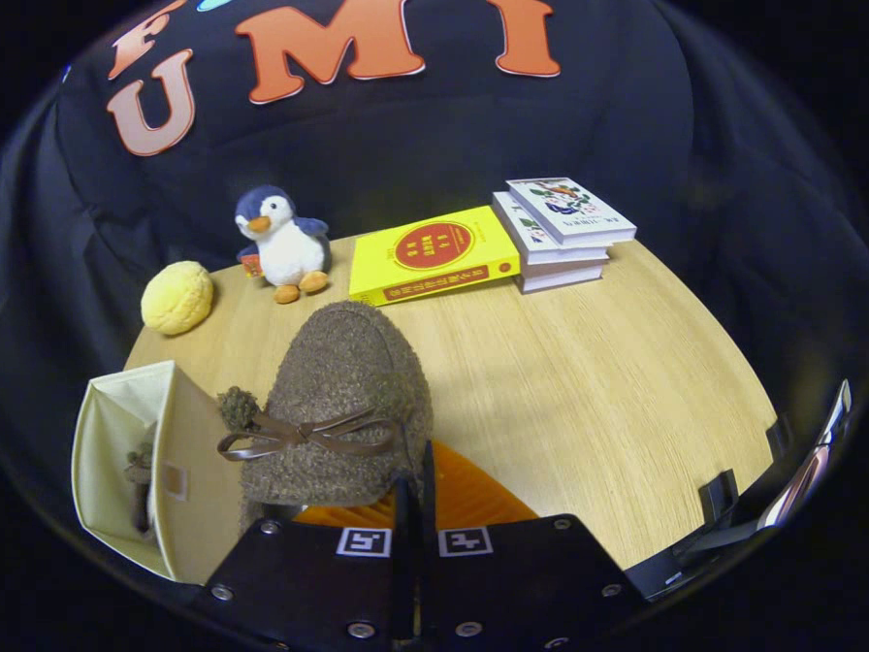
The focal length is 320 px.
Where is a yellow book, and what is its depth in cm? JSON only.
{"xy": [444, 252], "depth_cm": 49.6}
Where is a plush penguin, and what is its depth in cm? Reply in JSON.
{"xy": [289, 245], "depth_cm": 51.0}
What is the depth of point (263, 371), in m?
0.44
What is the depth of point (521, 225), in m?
0.52
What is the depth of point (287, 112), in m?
0.50
